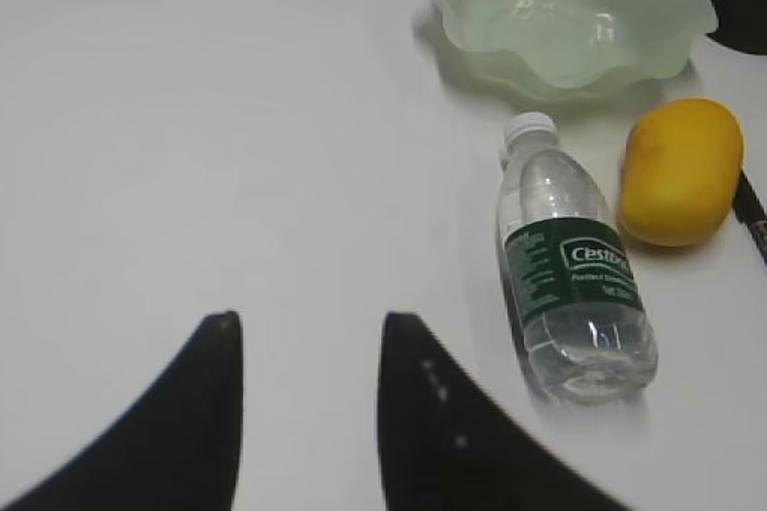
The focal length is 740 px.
Which side of the photo, top or bottom, should a crop start from so that the mango disappears before the bottle at (587, 334)? Answer in JSON. Answer: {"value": "top"}
If air were blown at the mango from the photo's middle outward, which way would the mango be pushed, left or right? Answer in JSON. Answer: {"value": "right"}
To approach the bottle at (587, 334) from its side facing away from the gripper, should you come in from the right or left, in the camera's view? Answer in JSON. Answer: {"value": "right"}
Sideways bump of the bottle at (587, 334) with the gripper: leading edge is right or left, camera view? Answer in JSON. Answer: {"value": "right"}
In a 180-degree rotated copy of this photo, is the gripper to the right of the mango? Answer in JSON. Answer: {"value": "yes"}
